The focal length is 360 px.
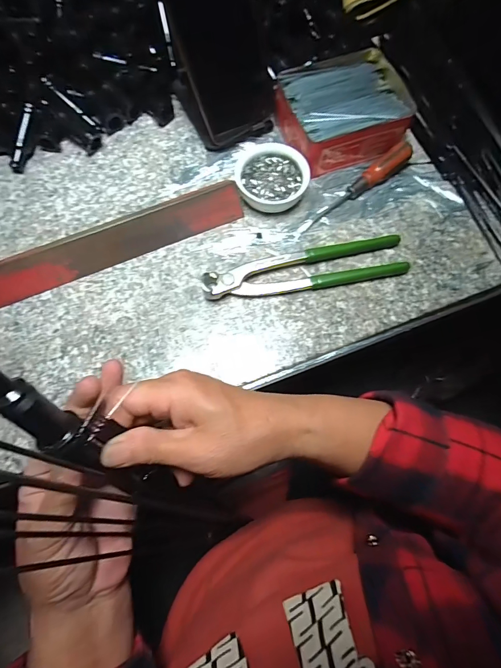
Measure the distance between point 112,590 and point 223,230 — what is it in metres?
0.312

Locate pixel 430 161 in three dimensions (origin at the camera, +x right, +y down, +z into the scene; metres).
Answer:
(0.201, -0.193, 0.401)

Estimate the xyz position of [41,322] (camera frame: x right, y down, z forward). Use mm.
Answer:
(-197, -10, 338)

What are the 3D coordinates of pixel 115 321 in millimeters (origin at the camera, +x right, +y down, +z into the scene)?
(-127, -12, 338)

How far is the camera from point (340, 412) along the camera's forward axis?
0.239 meters

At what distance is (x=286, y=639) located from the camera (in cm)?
21.8

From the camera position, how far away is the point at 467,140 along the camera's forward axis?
0.384 m

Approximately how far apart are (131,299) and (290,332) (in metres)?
0.156

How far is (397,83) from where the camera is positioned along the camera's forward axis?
378 mm

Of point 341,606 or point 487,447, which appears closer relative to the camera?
point 341,606

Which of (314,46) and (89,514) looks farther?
(314,46)

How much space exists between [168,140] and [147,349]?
0.246m

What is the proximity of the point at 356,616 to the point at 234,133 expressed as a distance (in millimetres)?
424

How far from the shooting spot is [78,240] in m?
0.336

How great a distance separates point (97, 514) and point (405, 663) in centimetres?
18.3

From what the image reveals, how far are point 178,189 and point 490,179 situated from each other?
0.331m

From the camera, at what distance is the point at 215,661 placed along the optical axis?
21.8 centimetres

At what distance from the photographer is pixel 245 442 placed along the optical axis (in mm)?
211

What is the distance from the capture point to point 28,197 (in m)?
0.381

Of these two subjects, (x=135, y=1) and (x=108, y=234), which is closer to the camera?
(x=108, y=234)

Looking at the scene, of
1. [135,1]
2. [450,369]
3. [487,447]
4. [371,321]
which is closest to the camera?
[487,447]

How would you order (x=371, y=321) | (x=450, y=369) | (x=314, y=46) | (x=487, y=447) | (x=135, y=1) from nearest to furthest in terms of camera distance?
(x=487, y=447), (x=371, y=321), (x=135, y=1), (x=314, y=46), (x=450, y=369)

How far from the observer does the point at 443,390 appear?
33.32 inches
